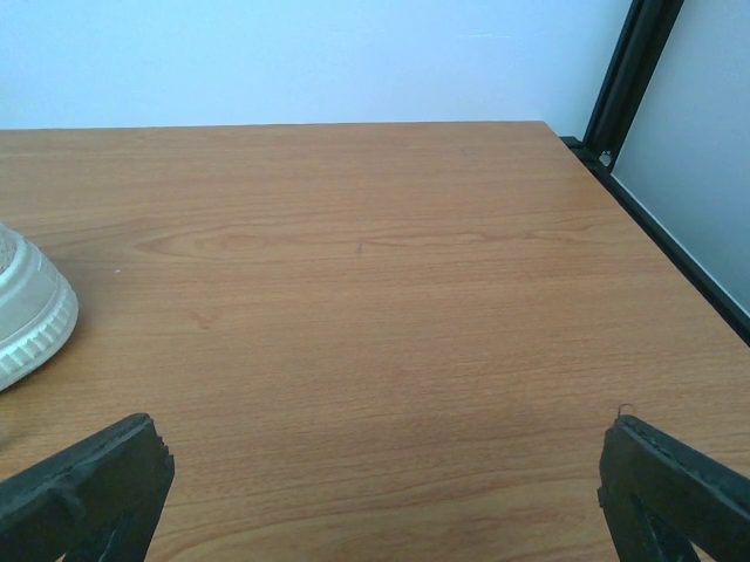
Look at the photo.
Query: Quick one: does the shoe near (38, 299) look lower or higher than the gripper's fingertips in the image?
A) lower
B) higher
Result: B
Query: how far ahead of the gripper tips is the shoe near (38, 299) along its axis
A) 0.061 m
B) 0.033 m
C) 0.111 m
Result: C
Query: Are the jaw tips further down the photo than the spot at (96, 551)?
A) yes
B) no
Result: B
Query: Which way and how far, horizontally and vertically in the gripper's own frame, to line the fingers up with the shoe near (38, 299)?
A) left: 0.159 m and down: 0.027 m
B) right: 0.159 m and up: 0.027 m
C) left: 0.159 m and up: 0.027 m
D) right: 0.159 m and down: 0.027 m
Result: A
